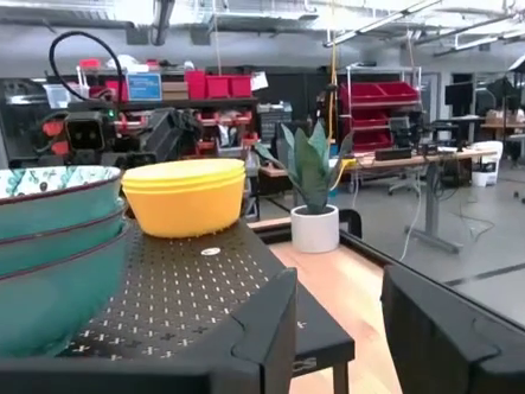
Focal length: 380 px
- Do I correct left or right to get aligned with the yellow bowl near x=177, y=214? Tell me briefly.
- left
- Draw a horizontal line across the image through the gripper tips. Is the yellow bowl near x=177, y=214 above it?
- Yes.
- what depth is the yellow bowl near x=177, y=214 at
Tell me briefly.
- It's 34.1cm away.
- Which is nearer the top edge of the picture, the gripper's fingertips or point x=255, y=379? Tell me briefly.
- The gripper's fingertips are nearer the top of the picture than point x=255, y=379.
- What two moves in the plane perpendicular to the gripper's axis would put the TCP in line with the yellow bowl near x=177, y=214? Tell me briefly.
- It's 12.1cm to the left and 6.1cm down.
